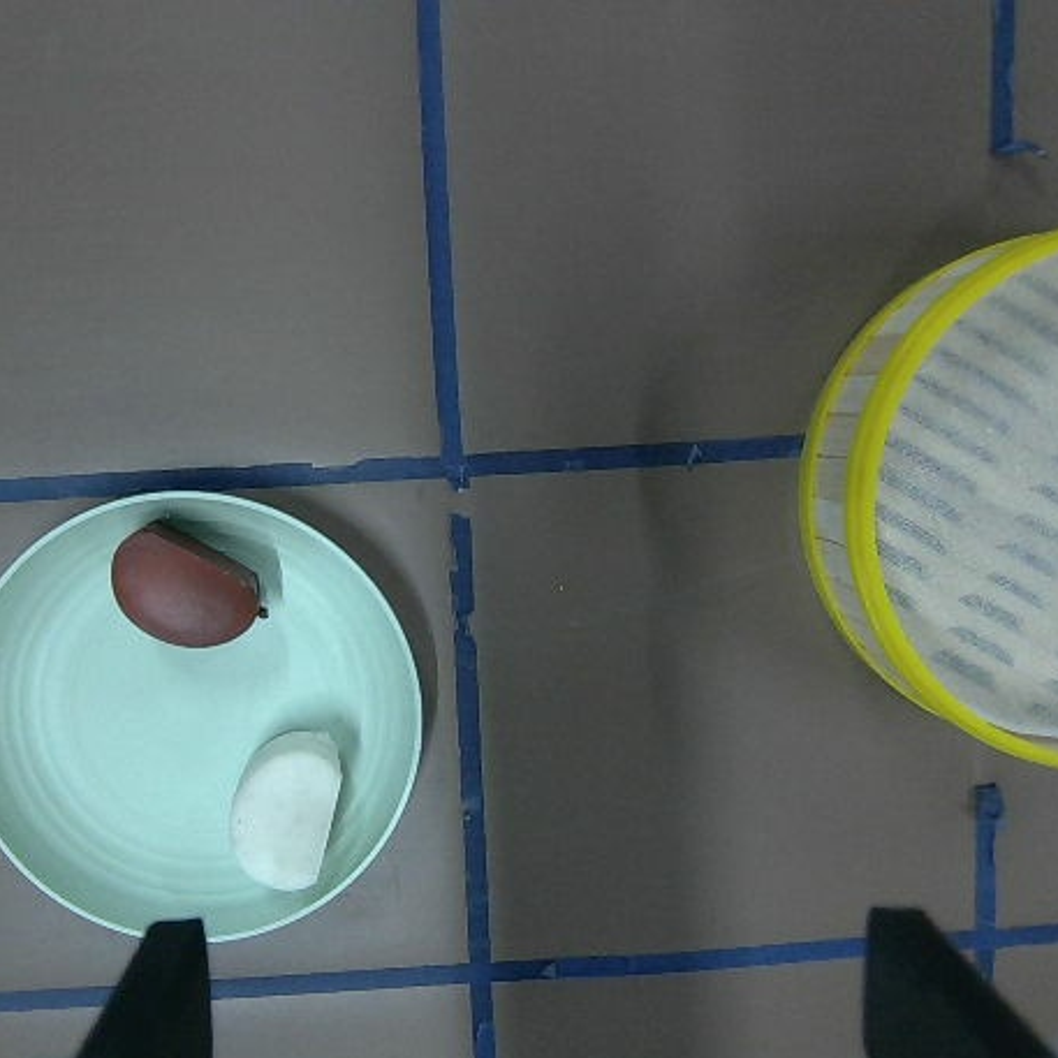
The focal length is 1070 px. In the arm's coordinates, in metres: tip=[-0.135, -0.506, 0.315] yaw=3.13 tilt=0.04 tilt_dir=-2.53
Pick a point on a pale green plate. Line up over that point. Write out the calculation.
Pale green plate: at (107, 739)
Going straight down, the gripper lands at: (456, 621)
Offset right in the image ≈ -0.159 m
Offset up in the image ≈ -0.050 m
Image right, in the arm's axes = (cos(yaw), sin(yaw)) = (cos(3.13), sin(3.13)) = (-1.000, 0.012)
Image up, in the arm's axes = (-sin(yaw), cos(yaw)) = (-0.012, -1.000)
Move = offset right × image right + offset up × image up = -0.159 × (-1.000, 0.012) + (-0.050) × (-0.012, -1.000) = (0.160, 0.048) m
New position = tip + move = (-0.135, -0.506) + (0.160, 0.048) = (0.025, -0.458) m
Length of the move = √(0.160² + 0.048²) = 0.167 m
Lined up already (within 0.02 m)? 0.167 ≥ 0.02, so no
